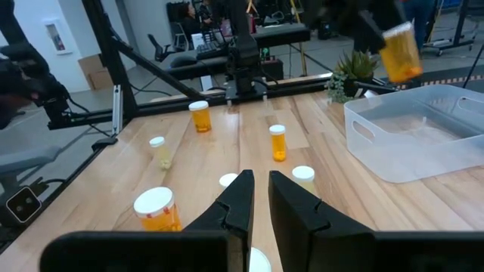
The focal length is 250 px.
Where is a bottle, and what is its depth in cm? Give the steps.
Position in the image: (156, 143)
Edge pixels: (155, 137), (168, 169)
Size in pixels = sqrt((168 - 155)^2 + (169 - 137)^2) = 35 px
Real size ≈ 6.5 cm
Distance = focal length * real size / size in pixels = 250 * 6.5 / 35 = 46.4 cm
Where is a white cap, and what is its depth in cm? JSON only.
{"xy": [155, 199], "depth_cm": 28.1}
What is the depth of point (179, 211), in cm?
35.7
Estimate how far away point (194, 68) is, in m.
0.850
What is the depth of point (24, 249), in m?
0.330
